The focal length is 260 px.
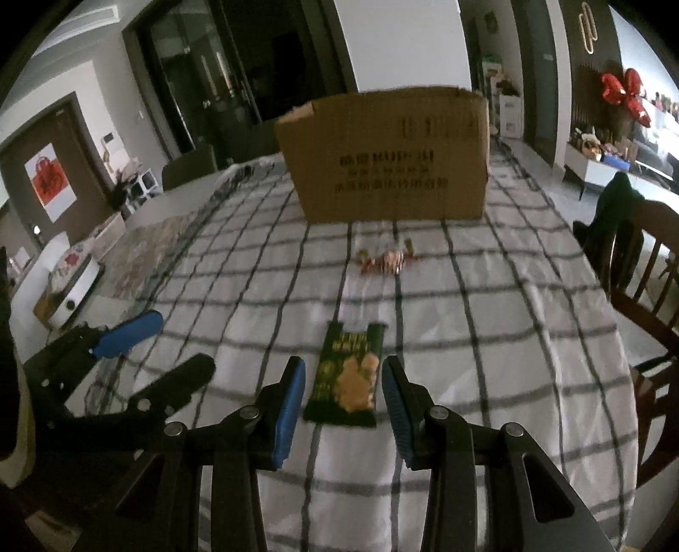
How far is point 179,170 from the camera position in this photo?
854 mm

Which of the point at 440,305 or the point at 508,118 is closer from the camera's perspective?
the point at 440,305

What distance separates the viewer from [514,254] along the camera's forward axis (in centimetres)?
23.6

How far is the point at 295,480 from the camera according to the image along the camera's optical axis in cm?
14.5

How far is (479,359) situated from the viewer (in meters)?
0.177

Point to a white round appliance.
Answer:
(79, 292)

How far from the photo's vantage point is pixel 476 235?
0.270m

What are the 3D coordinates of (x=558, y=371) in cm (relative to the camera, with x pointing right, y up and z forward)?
(16.3, -6.0, 14.2)

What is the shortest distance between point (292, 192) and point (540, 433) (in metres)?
0.497

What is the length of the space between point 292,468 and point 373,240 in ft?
0.811

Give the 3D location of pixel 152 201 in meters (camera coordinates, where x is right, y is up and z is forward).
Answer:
(-0.852, 0.409, 0.891)

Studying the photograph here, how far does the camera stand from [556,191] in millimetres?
1503

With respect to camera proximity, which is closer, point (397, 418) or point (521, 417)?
point (397, 418)

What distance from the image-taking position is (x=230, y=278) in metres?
0.317

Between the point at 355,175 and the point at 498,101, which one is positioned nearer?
the point at 355,175

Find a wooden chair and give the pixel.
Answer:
(648, 274)

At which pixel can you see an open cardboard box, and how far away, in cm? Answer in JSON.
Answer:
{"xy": [391, 153], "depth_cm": 24.7}

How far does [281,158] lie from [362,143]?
19.76 inches

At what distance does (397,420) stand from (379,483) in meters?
0.092

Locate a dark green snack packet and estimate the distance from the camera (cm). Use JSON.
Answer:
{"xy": [348, 377], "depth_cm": 18.3}

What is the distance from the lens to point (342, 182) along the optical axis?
0.950 feet
